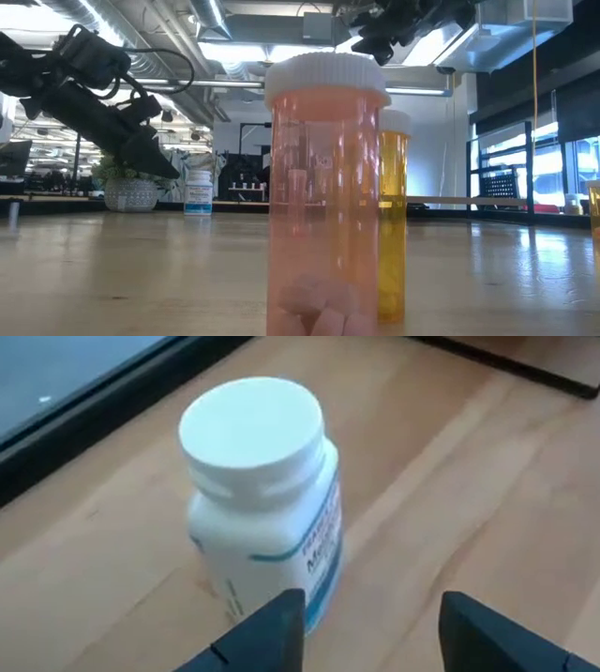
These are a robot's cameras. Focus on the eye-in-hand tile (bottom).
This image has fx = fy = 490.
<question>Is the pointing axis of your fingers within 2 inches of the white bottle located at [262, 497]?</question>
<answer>yes</answer>
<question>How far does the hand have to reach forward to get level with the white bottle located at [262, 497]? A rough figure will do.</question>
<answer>3 centimeters more.</answer>
